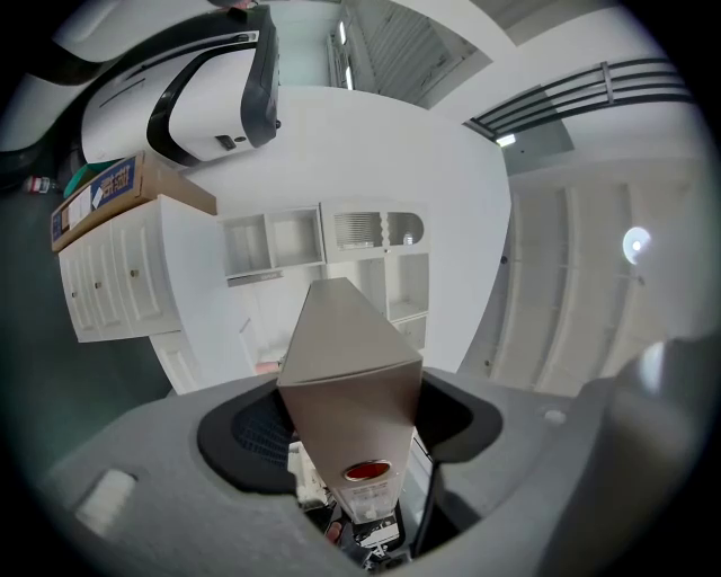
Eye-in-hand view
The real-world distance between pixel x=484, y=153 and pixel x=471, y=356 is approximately 407.2 centimetres.
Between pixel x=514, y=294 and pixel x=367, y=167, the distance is 404.0 centimetres.
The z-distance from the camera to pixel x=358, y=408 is 6.8 centimetres.
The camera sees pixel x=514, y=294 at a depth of 301.7 centimetres.
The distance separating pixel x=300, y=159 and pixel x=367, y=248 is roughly 72.0 centimetres.
